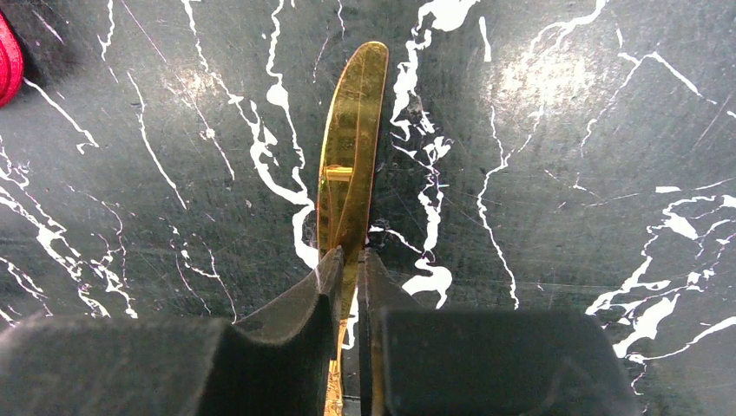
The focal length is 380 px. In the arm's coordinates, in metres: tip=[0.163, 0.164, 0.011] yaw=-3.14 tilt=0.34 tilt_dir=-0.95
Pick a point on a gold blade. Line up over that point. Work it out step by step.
Gold blade: at (353, 116)
Going straight down, the gripper lands at: (349, 253)
Gap right in the image ≈ 0.002 m
Gap up in the image ≈ 0.057 m
Image right, in the arm's axes = (cos(yaw), sin(yaw)) = (cos(-3.14), sin(-3.14)) = (-1.000, -0.002)
Image up, in the arm's axes = (-sin(yaw), cos(yaw)) = (0.002, -1.000)
Move = gap right · image right + gap up · image up = 0.002 · (-1.000, -0.002) + 0.057 · (0.002, -1.000) = (-0.002, -0.057) m
New position = tip + move = (0.163, 0.164) + (-0.002, -0.057) = (0.161, 0.107) m
Length of the move = √((-0.002)² + (-0.057)²) = 0.057 m
Lined up to begin with (within 0.02 m)? 0.057 ≥ 0.02, so no
